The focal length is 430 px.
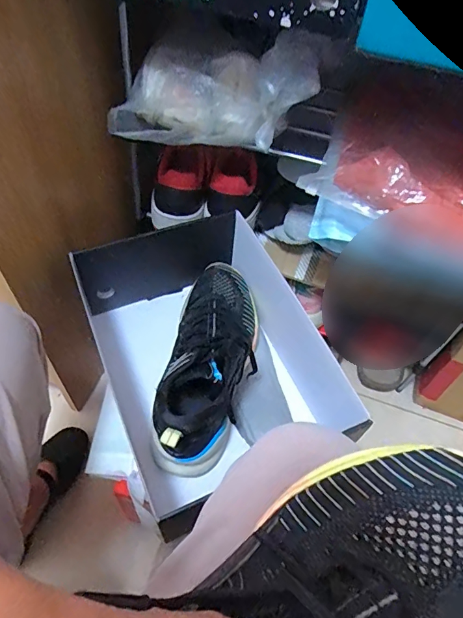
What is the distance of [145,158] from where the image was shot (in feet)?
2.155

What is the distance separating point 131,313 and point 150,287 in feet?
0.158

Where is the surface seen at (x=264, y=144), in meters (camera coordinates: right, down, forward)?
(0.039, -0.190, 0.496)

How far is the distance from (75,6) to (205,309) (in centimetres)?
38.3

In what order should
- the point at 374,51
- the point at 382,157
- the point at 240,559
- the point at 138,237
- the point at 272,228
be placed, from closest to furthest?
the point at 240,559 < the point at 374,51 < the point at 382,157 < the point at 138,237 < the point at 272,228

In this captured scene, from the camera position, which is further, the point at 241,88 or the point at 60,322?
the point at 60,322

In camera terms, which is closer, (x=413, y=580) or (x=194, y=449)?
(x=413, y=580)

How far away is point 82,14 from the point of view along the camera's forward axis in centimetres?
51.2

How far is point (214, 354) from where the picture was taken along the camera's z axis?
0.485m

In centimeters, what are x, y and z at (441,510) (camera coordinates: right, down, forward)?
(10.5, 10.0, 21.5)

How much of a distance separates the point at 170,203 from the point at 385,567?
54.7cm

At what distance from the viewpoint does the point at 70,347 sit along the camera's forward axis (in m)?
0.775

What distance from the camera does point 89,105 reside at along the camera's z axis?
1.933ft

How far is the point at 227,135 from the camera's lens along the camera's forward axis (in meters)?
0.538

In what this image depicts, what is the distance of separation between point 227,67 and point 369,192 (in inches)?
8.78

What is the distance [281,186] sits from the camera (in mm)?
700

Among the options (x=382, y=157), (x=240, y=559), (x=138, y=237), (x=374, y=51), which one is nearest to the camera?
(x=240, y=559)

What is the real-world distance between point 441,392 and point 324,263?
33.5 centimetres

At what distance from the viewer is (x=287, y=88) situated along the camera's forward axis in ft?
1.531

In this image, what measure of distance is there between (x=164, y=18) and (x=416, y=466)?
52.7 cm

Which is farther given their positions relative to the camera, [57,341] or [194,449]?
[57,341]

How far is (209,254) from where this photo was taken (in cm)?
66.5

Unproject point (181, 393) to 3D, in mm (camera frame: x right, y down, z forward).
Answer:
(-54, 92, 469)
